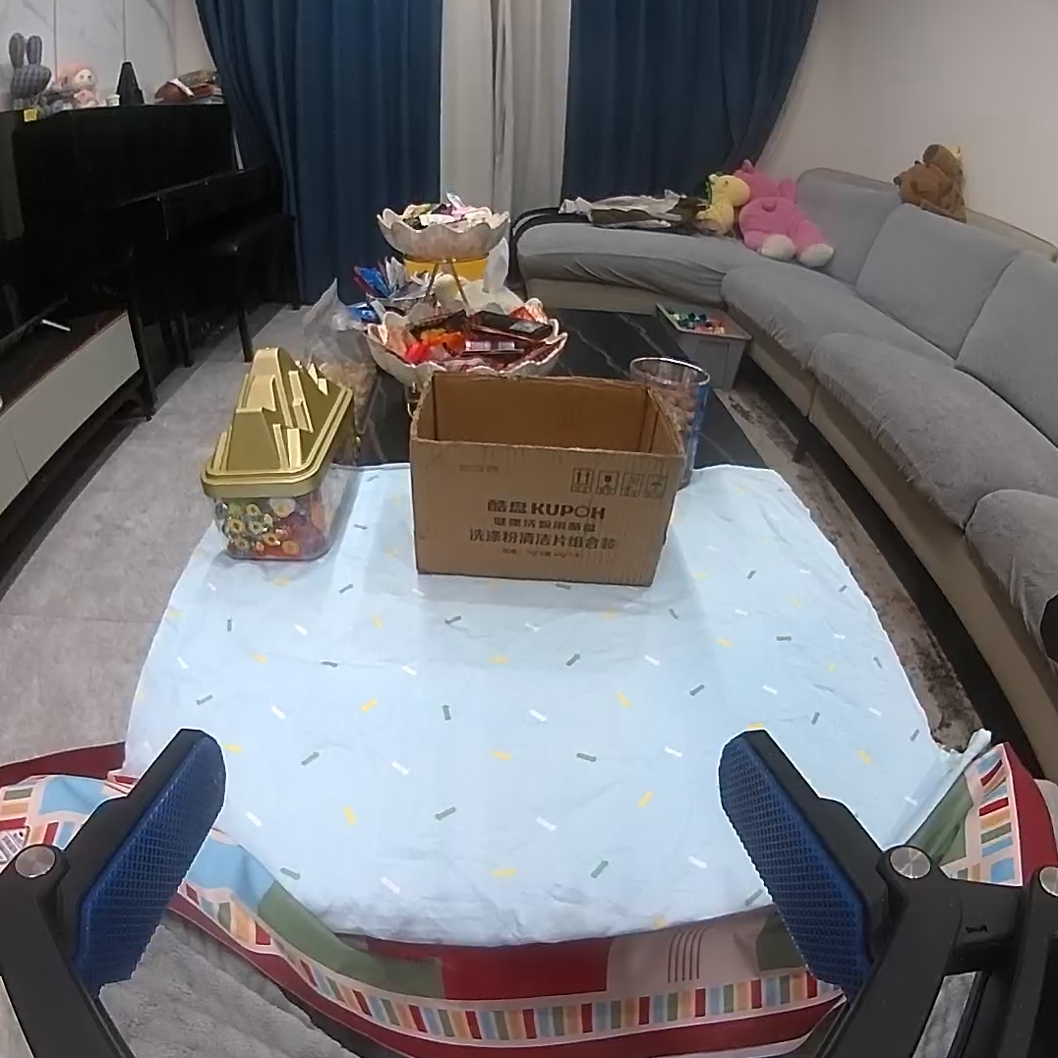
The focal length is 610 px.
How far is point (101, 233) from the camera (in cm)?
143.1
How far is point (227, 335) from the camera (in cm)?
239.0
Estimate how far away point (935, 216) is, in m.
1.410
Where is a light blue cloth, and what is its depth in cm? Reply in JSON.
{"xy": [481, 762], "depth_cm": 43.6}
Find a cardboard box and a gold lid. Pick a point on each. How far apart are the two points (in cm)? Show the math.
Cardboard box: pixel (536, 478), depth ≈ 50.9 cm
Gold lid: pixel (279, 442), depth ≈ 54.8 cm
Offset across the image ≈ 24.1 cm
Depth offset = 54.8 - 50.9 = 3.9 cm
Total distance = sqrt(offset across the image^2 + depth offset^2) = sqrt(24.1^2 + 3.9^2) = 24.4 cm
